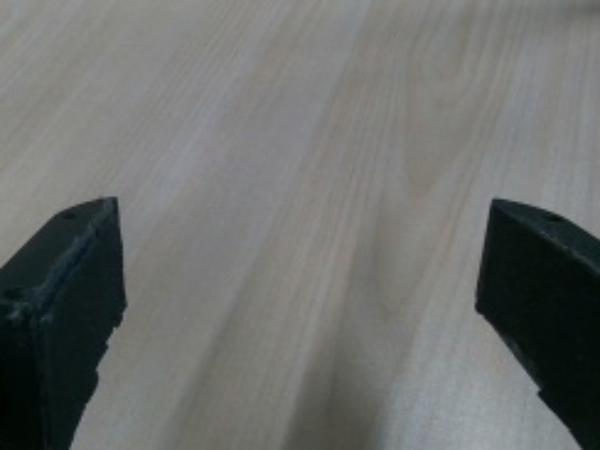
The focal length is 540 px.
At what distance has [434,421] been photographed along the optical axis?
5.31 inches

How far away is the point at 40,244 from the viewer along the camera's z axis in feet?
0.259

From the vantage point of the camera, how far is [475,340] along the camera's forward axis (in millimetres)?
147

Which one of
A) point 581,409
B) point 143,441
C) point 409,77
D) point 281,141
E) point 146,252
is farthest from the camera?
point 409,77

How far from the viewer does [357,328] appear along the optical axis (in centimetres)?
14.5

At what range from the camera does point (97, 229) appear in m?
0.086

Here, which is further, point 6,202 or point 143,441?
point 6,202

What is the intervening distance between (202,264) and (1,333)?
0.084m

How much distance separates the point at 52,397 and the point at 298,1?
183 millimetres

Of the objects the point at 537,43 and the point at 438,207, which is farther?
the point at 537,43

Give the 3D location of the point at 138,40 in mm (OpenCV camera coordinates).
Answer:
(-60, -68, 190)

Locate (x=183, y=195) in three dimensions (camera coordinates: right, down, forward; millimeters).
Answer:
(-36, -9, 159)

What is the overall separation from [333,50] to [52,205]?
11.3 centimetres

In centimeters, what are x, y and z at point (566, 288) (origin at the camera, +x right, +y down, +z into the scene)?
(3.9, 0.9, 8.3)

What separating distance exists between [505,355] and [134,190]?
0.371ft

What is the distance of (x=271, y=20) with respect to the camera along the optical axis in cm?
20.2

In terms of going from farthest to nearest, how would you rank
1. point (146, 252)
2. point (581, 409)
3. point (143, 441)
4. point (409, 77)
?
point (409, 77) > point (146, 252) > point (143, 441) > point (581, 409)

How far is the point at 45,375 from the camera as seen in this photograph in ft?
0.220

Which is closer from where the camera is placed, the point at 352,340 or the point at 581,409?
the point at 581,409

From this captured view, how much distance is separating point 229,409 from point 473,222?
9.0 cm

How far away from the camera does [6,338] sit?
0.214 feet

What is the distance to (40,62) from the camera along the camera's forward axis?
0.589 ft

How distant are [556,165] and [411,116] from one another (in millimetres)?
49
